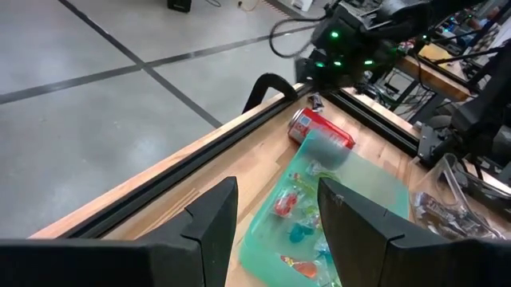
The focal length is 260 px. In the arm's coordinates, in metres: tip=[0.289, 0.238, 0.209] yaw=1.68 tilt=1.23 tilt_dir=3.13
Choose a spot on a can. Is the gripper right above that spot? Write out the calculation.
Can: at (307, 120)
Going straight down, the gripper lands: below the picture
Error right in the picture ≈ 0.137 m
Error up in the picture ≈ 0.320 m
Picture right, in the arm's axes = (cos(yaw), sin(yaw)) = (cos(1.68), sin(1.68)) = (-0.109, 0.994)
Picture up, in the arm's axes = (-sin(yaw), cos(yaw)) = (-0.994, -0.109)
Move = error right × picture right + error up × picture up = 0.137 × (-0.109, 0.994) + 0.320 × (-0.994, -0.109) = (-0.333, 0.101) m
Target = tip + move = (0.289, 0.238) + (-0.333, 0.101) = (-0.044, 0.339) m
Length of the move = √((-0.333)² + 0.101²) = 0.348 m
Lined up (within 0.02 m)? 0.348 ≥ 0.02, so no
